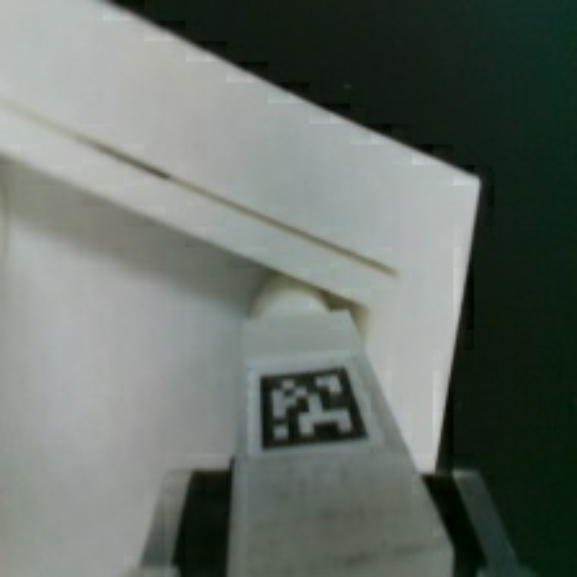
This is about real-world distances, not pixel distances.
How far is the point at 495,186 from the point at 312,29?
7.3 centimetres

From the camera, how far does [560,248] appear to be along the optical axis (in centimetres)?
15.0

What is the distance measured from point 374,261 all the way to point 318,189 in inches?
0.80

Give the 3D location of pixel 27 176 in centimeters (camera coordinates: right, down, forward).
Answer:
(-8.7, -2.0, 13.3)

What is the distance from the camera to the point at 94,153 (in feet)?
0.364

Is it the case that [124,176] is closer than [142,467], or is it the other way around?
[124,176]

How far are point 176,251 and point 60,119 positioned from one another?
0.042 meters

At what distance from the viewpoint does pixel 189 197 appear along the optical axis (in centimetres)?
11.3

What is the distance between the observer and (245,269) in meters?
0.141

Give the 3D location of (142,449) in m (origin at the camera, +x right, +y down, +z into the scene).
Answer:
(-0.053, 0.033, 0.145)

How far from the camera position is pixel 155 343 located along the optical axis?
142 millimetres

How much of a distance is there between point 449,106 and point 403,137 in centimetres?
1.7

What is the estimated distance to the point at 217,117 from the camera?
111 millimetres

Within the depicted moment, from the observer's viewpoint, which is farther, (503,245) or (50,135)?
(503,245)

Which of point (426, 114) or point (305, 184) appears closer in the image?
point (305, 184)

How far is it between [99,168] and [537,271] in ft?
0.488

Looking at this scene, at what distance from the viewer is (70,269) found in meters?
0.138

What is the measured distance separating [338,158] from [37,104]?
81 millimetres

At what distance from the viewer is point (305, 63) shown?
13.8 cm

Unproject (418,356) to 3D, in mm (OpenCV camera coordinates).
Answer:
(37, 12, 121)

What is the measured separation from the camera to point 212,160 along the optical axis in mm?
112
